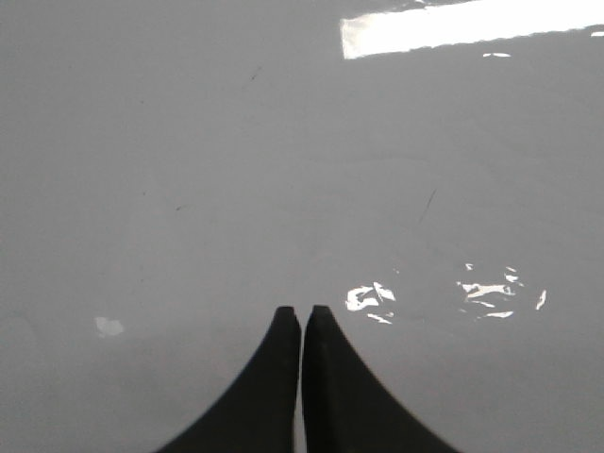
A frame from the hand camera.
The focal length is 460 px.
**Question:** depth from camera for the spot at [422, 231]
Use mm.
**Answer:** Close to 202 mm.

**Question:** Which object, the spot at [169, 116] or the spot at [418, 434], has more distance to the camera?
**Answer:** That would be the spot at [169, 116].

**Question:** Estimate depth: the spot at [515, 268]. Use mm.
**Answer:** Depth: 196 mm.

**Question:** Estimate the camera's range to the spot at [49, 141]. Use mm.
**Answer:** I'd estimate 216 mm.

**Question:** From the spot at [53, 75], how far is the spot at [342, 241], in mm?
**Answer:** About 158 mm.

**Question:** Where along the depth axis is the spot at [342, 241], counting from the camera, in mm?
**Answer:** 203 mm from the camera.

